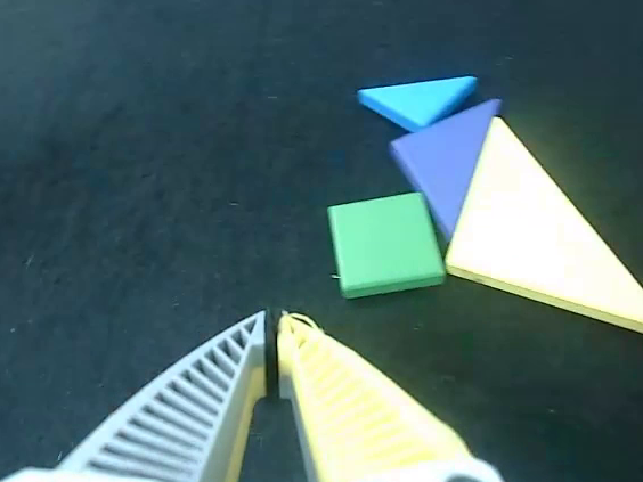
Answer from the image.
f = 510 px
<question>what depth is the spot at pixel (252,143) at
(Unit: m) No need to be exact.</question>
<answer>approximately 0.22 m</answer>
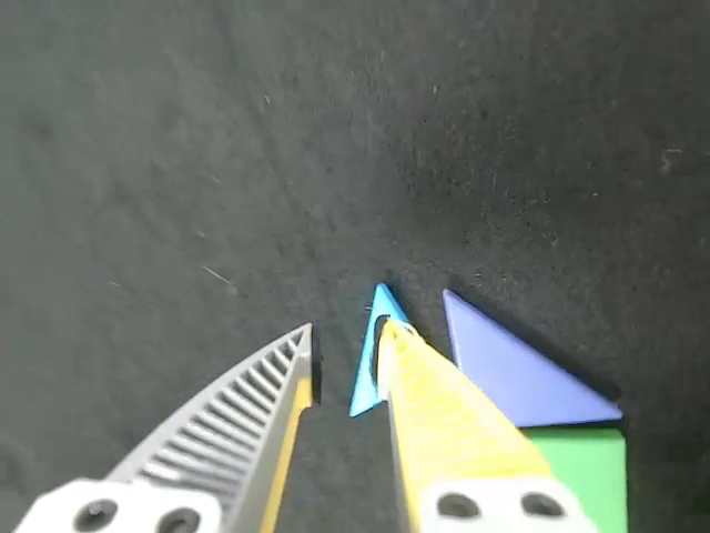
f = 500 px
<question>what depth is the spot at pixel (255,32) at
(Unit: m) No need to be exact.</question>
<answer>approximately 0.17 m</answer>
